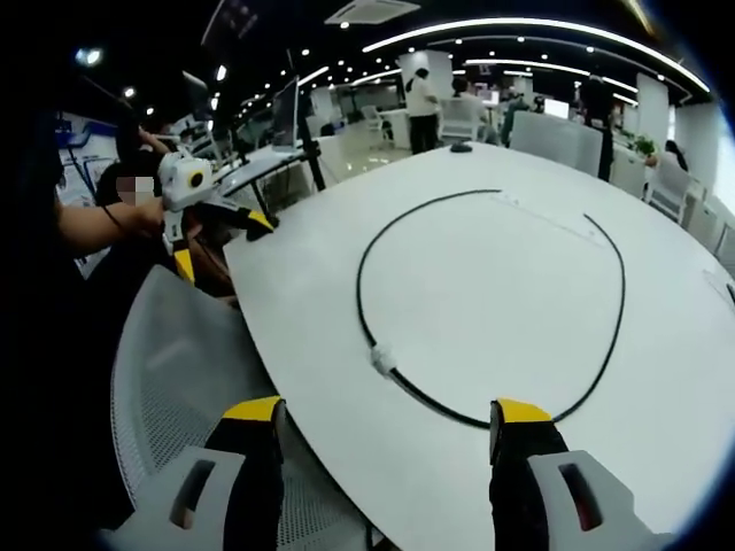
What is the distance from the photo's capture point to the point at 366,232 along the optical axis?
477mm

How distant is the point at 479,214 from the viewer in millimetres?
468

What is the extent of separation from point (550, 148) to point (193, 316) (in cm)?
131.5

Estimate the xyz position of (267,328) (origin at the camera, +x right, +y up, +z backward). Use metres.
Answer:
(-0.166, -0.065, -0.333)

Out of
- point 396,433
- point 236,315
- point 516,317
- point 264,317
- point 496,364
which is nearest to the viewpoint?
point 396,433

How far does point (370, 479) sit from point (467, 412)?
11.4 cm

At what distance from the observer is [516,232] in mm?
403

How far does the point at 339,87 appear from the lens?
14.458 feet

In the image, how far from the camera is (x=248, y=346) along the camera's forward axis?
0.336 m

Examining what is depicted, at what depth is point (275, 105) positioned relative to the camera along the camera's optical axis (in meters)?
0.679

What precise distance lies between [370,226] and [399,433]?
1.290 feet

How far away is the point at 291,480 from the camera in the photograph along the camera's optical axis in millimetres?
173

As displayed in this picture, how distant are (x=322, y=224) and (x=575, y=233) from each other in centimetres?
56.9

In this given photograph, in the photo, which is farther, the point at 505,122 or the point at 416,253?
the point at 505,122

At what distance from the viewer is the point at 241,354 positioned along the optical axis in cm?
31.3

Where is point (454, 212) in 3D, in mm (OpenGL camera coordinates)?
(161, 154, -484)

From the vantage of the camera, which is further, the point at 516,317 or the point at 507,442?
the point at 516,317
